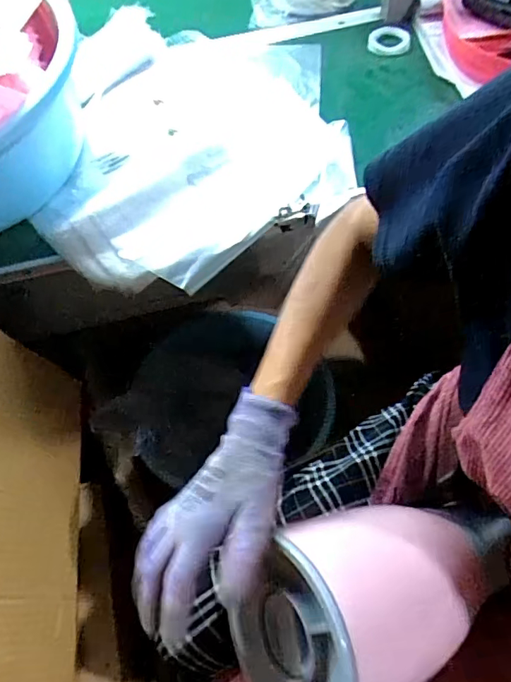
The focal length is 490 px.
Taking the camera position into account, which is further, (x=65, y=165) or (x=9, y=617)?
(x=65, y=165)

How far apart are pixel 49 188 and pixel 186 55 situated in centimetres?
32.4

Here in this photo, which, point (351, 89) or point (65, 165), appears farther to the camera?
point (351, 89)

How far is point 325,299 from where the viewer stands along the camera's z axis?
416 mm

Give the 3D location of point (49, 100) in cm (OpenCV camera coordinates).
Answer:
(-19.8, -23.0, 46.8)

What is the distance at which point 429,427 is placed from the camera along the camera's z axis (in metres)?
0.528

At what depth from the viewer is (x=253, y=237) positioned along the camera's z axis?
1.749ft

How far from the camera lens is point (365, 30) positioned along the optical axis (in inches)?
28.27

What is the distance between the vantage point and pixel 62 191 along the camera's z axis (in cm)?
56.6

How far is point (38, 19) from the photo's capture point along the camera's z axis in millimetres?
558

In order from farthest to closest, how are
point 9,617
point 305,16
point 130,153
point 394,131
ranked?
point 305,16
point 394,131
point 130,153
point 9,617

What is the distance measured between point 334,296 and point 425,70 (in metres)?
0.459

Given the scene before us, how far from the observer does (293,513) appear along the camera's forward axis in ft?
1.561

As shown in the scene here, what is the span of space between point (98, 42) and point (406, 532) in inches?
28.79

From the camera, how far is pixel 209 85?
2.297 feet

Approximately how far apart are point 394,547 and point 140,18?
2.472 ft

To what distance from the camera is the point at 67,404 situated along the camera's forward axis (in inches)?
26.51

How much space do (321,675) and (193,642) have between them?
12.9 centimetres

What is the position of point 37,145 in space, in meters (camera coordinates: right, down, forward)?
(-0.221, -0.198, 0.494)

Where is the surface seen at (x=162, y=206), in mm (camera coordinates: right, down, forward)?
(-105, -152, 553)

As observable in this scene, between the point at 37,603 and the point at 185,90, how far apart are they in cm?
64.3

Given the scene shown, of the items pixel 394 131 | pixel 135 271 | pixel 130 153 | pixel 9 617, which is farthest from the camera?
pixel 394 131
